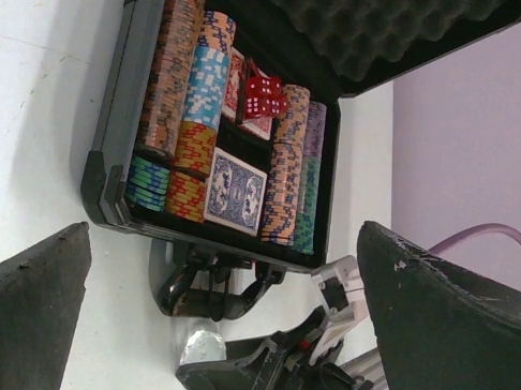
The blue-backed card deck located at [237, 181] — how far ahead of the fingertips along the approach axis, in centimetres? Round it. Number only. 19
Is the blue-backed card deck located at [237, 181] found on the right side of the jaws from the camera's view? Yes.
